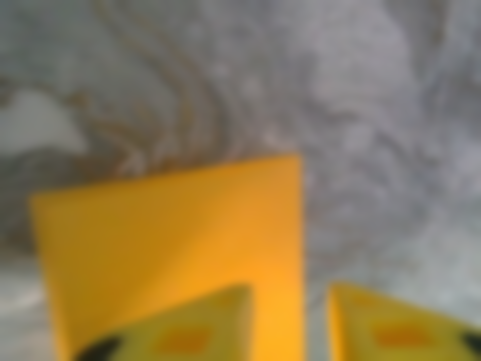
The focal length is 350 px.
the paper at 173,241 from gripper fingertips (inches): 1.9
